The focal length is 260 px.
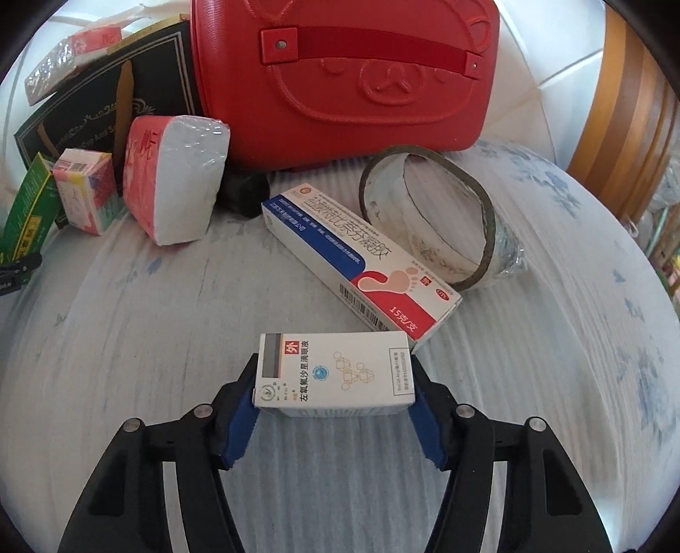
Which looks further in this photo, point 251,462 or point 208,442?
point 251,462

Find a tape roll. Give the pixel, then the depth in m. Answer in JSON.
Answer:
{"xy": [429, 213], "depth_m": 0.194}

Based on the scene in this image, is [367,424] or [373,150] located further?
[373,150]

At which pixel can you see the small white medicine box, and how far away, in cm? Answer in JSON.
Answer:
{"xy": [336, 374], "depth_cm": 9.3}

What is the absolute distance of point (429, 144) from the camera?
22.6 cm

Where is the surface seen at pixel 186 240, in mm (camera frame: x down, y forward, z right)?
(-37, 168, -109)

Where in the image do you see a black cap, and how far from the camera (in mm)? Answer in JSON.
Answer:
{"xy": [245, 192], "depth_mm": 172}

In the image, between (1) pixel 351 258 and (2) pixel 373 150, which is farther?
(2) pixel 373 150

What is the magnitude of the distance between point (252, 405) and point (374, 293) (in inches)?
2.90

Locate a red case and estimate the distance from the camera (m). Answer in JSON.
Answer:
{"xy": [340, 77], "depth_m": 0.148}

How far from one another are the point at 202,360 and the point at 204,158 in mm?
126

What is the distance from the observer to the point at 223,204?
0.182m

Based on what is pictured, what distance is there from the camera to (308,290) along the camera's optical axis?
150mm

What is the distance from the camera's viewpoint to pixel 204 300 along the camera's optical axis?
14.5cm

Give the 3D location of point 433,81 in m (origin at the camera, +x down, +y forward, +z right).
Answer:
(-0.188, 0.166, 0.088)

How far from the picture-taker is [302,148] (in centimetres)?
19.1

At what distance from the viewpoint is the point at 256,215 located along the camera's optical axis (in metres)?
0.186

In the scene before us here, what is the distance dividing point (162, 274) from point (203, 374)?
0.086 metres

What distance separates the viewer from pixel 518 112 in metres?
0.320

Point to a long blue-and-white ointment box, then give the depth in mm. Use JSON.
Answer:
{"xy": [361, 255], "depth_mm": 136}

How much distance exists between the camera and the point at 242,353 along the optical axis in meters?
0.126

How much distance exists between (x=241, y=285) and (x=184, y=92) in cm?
21.9
